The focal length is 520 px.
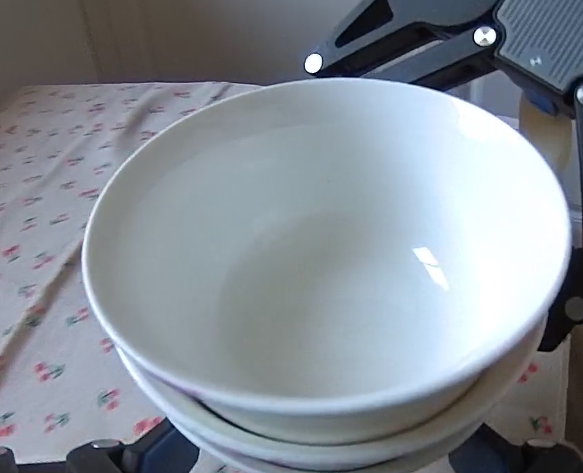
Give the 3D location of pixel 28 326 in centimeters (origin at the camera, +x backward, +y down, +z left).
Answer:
(-28.1, 5.0, 16.1)

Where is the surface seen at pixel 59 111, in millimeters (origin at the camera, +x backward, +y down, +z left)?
(-497, -137, 245)

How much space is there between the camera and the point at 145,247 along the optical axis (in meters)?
0.12

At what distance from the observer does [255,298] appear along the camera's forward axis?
14.3cm

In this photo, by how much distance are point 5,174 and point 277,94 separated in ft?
1.23

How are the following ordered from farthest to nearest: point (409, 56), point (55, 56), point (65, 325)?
point (55, 56), point (65, 325), point (409, 56)

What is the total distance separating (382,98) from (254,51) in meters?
0.78

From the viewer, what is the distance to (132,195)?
0.13 meters

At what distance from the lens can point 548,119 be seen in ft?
0.57

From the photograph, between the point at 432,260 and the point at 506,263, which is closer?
the point at 506,263

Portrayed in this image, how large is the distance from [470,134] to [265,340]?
0.258 ft

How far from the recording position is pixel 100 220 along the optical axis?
0.12 meters

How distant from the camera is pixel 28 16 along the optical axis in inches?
30.04

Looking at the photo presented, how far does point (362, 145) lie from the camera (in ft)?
0.50

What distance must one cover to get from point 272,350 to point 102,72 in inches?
40.16

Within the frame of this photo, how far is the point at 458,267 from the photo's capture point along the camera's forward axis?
0.445 ft

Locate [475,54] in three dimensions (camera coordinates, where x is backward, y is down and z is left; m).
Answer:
(-0.154, -0.061, -0.059)

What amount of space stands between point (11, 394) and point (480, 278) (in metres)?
0.25

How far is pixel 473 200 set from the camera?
13.2 centimetres

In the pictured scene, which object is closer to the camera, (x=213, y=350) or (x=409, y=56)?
(x=213, y=350)

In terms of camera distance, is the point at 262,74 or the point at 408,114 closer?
the point at 408,114

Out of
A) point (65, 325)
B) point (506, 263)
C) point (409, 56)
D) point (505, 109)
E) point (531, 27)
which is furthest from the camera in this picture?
point (505, 109)

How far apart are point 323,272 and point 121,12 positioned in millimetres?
918
